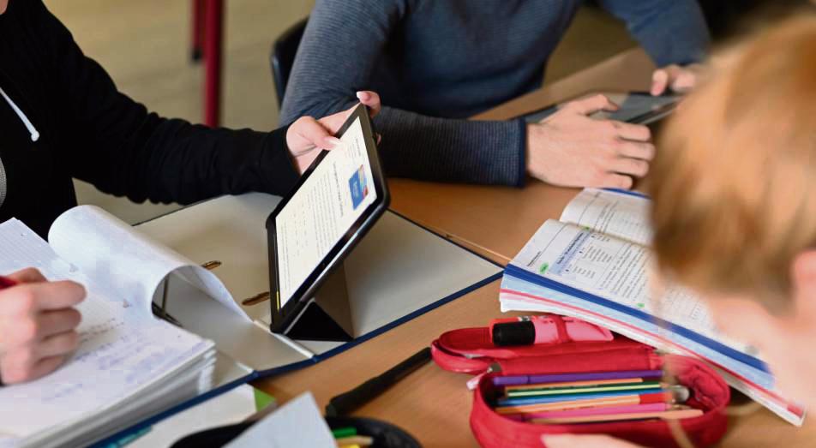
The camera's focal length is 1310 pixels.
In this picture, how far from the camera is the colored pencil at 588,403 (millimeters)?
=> Approx. 1095 mm.
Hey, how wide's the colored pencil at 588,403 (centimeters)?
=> Approx. 0.6 cm.
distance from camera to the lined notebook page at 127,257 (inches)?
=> Approx. 47.6 in.
